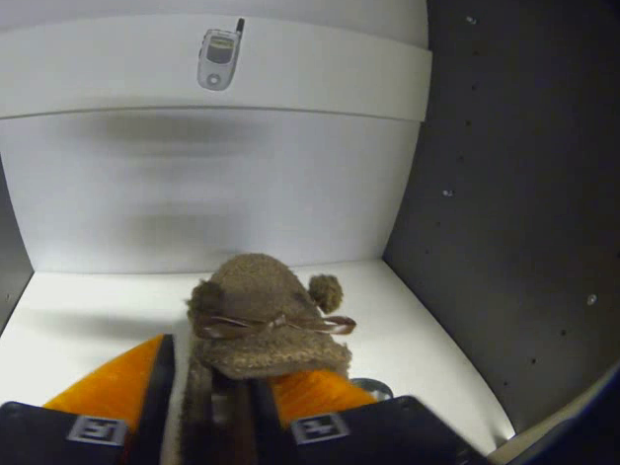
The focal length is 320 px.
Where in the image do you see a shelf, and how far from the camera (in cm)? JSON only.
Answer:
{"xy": [124, 66], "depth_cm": 15.2}

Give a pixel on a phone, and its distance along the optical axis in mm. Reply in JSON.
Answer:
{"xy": [218, 56], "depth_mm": 174}

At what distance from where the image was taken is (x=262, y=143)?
0.220 metres

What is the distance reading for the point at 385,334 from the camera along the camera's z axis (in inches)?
9.08

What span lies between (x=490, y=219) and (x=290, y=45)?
195 millimetres

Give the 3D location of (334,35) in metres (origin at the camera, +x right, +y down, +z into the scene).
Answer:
(0.029, -0.159, 0.194)

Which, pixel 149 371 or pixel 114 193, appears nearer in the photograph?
pixel 149 371

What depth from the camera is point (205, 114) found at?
7.56 inches

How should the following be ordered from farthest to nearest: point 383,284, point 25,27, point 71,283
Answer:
point 383,284 → point 71,283 → point 25,27

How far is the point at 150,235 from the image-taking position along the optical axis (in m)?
0.228

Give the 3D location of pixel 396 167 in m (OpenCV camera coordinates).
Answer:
(0.080, -0.063, 0.278)

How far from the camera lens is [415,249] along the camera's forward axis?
0.292m

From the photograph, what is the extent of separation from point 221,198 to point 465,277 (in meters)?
0.203

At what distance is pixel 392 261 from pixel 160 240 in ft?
0.731

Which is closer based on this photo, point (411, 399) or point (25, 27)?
point (411, 399)

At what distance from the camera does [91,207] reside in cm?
19.6

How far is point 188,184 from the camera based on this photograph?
0.707 ft

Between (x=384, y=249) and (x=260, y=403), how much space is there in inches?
10.57

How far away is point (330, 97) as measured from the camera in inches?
8.63
